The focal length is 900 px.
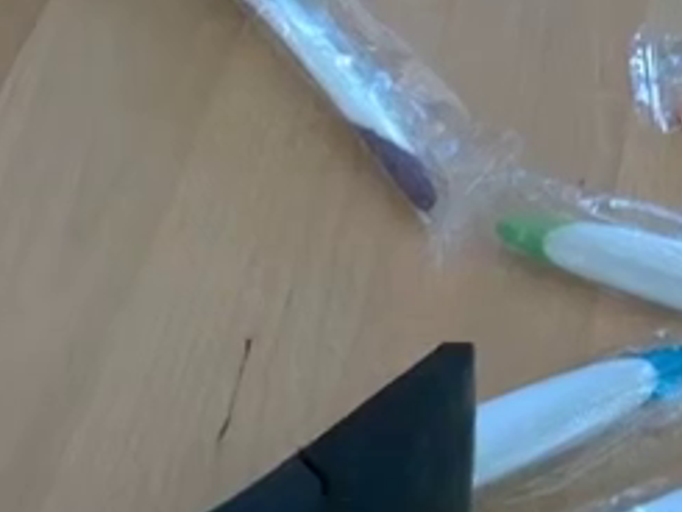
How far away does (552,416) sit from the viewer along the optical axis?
0.163 meters

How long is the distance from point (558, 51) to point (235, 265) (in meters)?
0.089

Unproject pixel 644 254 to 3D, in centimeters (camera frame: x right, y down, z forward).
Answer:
(6.0, 0.0, 17.3)

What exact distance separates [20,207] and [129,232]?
24 mm

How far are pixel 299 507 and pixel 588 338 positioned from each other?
121 millimetres

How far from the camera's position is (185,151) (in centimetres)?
20.6

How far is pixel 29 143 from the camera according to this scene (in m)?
0.211

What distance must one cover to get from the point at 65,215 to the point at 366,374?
73mm

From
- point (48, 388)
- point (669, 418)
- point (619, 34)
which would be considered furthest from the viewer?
point (619, 34)

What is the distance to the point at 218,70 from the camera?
0.703 feet

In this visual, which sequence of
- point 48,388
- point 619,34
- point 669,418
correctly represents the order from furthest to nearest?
point 619,34
point 48,388
point 669,418

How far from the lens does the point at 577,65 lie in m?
0.204

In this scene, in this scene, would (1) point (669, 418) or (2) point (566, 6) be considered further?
(2) point (566, 6)

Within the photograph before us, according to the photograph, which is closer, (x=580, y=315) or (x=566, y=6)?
(x=580, y=315)

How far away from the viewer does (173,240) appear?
7.74 inches

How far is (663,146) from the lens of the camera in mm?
192

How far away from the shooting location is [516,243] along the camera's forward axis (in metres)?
0.184

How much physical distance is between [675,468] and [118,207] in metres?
0.126

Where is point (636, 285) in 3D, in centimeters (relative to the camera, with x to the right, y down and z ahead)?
(5.9, 0.6, 17.3)

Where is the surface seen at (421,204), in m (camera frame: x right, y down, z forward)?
(0.018, -0.011, 0.191)

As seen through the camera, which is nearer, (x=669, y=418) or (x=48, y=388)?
(x=669, y=418)

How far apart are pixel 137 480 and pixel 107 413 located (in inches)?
0.57

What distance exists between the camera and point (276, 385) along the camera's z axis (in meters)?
0.180
